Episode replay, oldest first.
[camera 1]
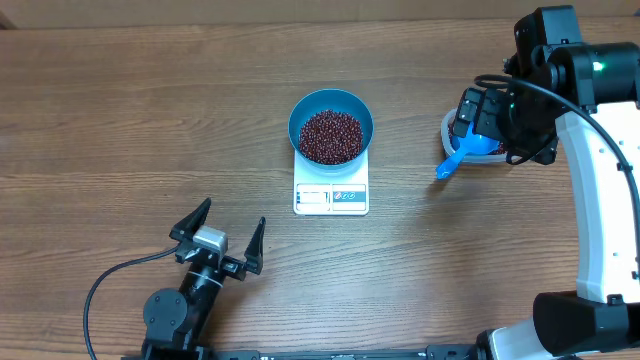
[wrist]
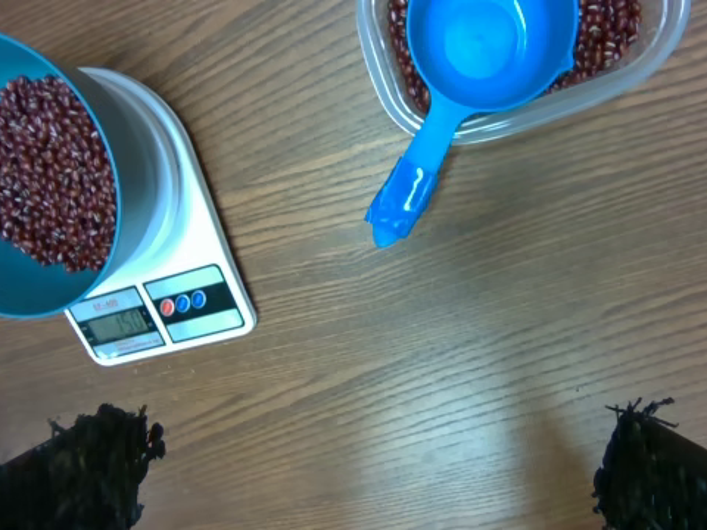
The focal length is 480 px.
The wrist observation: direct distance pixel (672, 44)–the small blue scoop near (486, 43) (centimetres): 9.2
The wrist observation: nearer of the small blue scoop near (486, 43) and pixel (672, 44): pixel (672, 44)
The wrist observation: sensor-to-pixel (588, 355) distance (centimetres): 34.4
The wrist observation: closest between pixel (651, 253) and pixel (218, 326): pixel (651, 253)
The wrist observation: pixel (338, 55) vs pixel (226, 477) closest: pixel (338, 55)
